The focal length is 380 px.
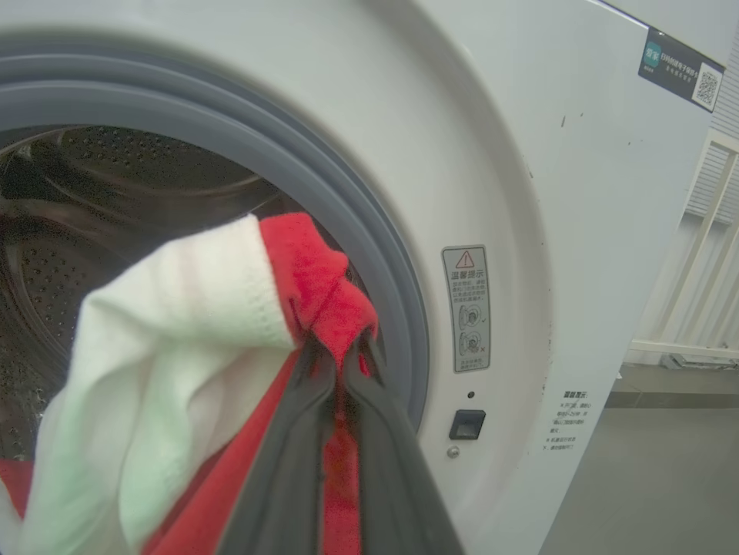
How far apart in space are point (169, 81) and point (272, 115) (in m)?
0.041

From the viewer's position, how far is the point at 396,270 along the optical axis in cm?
20.0

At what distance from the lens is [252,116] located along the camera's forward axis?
15.0 cm

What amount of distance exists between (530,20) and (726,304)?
1.650m

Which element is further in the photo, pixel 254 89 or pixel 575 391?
pixel 575 391

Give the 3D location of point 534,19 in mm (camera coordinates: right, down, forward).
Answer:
(73, -115, 168)

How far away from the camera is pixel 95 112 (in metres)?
0.132

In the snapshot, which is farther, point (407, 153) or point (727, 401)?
point (727, 401)

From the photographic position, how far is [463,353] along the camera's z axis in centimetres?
23.7

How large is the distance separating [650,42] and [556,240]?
0.109 m

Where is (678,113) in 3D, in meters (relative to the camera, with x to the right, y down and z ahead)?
(0.168, -0.089, 0.211)

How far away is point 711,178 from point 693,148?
47.12 inches

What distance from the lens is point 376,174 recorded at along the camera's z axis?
0.180 m

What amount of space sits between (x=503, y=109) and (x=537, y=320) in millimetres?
122

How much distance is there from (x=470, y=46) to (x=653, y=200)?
146 millimetres

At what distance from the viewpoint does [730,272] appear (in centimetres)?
129.4

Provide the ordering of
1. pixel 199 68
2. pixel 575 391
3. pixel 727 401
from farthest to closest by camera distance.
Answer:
pixel 727 401
pixel 575 391
pixel 199 68

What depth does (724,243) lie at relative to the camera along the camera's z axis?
3.995 ft

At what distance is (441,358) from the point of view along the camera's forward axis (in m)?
0.233

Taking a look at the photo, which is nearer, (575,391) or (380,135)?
(380,135)

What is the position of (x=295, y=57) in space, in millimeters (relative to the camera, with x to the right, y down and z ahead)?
(-31, -91, 151)

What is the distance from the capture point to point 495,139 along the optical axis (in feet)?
0.605

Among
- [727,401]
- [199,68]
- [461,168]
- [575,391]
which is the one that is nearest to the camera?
[199,68]
